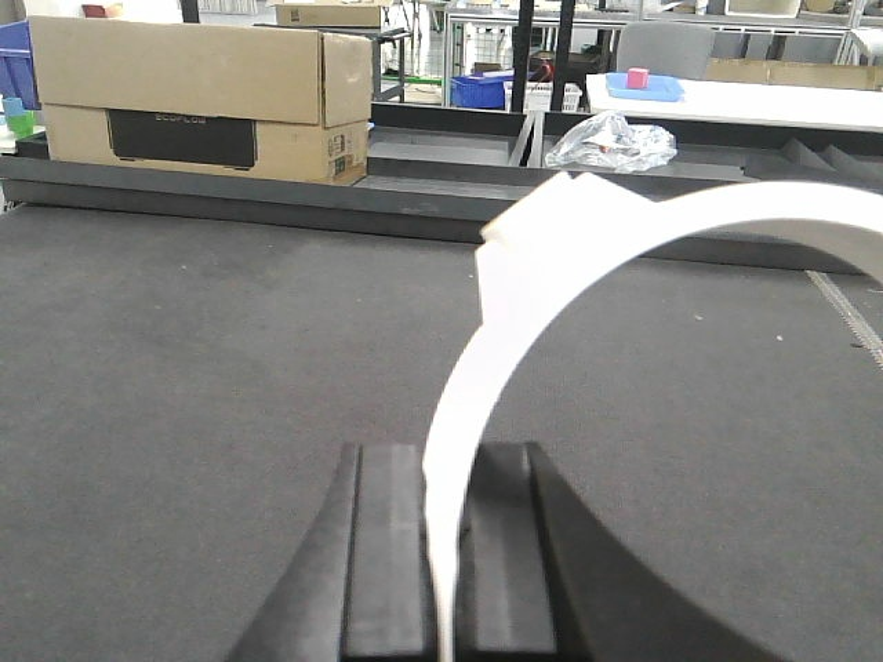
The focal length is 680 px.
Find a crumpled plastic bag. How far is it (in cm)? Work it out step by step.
Pixel: (614, 138)
Edges: (562, 137), (676, 146)
Span in the image = sqrt((676 - 562)^2 + (146 - 137)^2) = 114 px
Actual span ≈ 28.1 cm
Depth = focal length * actual span / span in the image = 680 * 28.1 / 114 = 167.6 cm
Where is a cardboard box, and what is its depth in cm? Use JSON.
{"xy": [195, 90], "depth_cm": 102.7}
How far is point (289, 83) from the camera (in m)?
1.02
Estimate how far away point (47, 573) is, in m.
0.52
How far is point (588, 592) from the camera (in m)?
0.07
